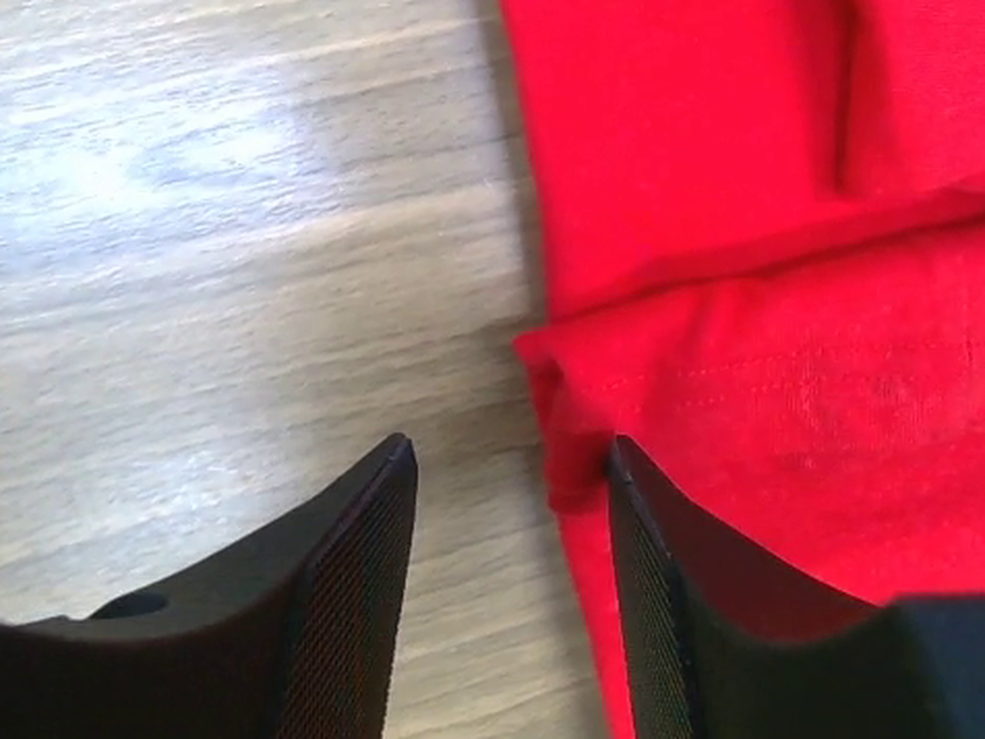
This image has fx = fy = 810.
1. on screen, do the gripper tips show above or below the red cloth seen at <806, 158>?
Below.
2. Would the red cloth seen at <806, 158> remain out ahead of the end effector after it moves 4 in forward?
No.
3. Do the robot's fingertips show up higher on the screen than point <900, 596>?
Yes.
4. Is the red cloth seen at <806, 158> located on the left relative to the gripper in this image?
No.
